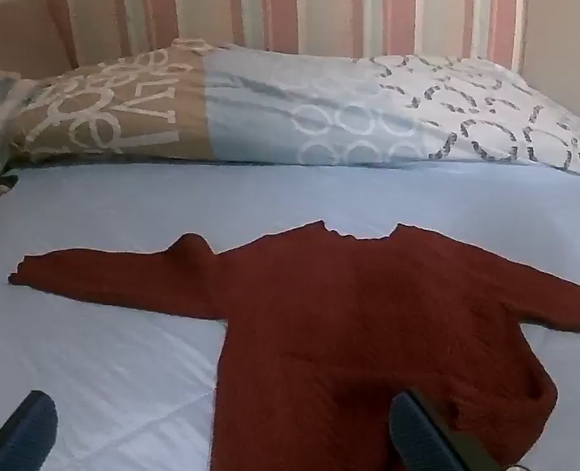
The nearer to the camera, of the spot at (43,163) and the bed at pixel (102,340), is the bed at pixel (102,340).
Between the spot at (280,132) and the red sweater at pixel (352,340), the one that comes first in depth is the red sweater at pixel (352,340).
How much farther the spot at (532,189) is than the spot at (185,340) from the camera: 38.3 cm.
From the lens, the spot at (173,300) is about 53.5 cm away.
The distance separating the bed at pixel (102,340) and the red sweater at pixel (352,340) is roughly 31.8 cm.
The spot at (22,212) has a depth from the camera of 74.6 cm.
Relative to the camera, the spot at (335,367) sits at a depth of 44.4 cm.
